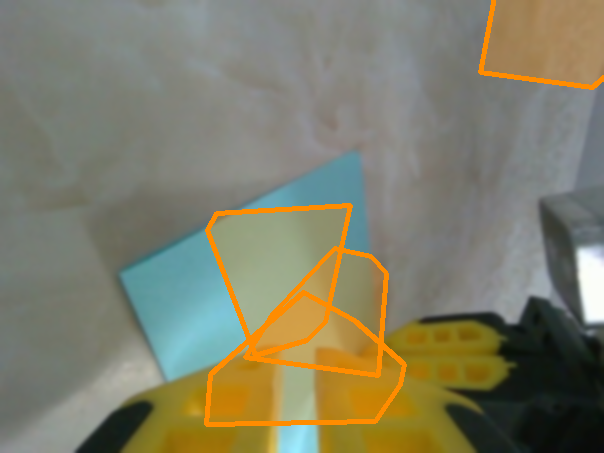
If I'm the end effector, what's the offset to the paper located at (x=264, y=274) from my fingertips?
0.011 metres to the left, 0.004 metres up, 0.036 metres forward.
